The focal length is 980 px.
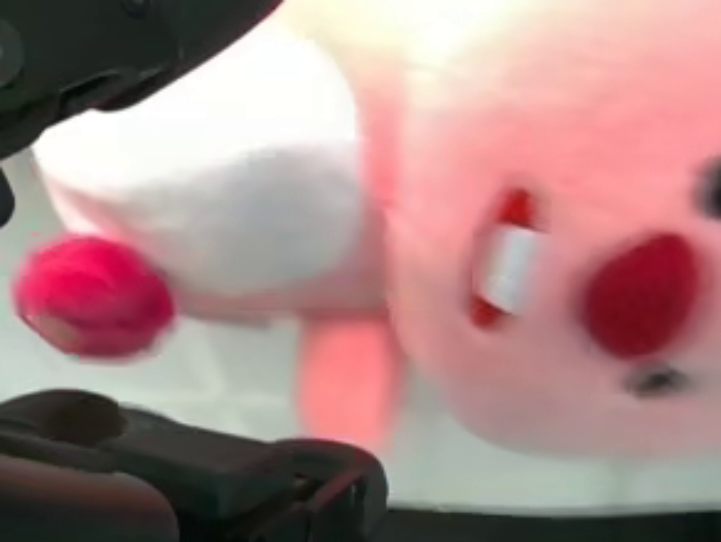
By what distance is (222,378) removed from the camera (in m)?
0.41

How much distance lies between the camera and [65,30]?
0.272 ft

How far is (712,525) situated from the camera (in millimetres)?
938

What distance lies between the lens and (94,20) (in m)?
0.09

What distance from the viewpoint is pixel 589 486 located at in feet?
1.67

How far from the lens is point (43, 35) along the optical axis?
0.08m
